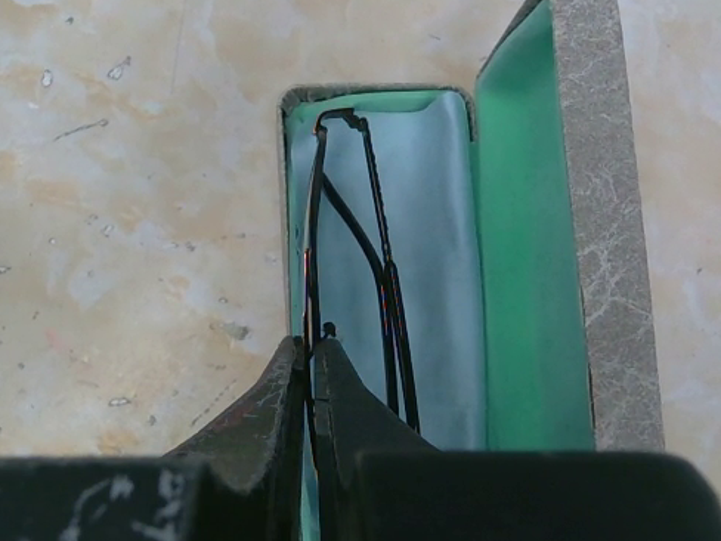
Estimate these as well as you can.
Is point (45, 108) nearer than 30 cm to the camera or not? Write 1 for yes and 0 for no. 1
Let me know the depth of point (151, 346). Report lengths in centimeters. 19.4 cm
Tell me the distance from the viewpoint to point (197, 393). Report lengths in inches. 7.6 in
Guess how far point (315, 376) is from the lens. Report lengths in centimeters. 11.5 cm
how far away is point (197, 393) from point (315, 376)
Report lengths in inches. 3.7 in
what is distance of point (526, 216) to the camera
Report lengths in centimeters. 15.8 cm
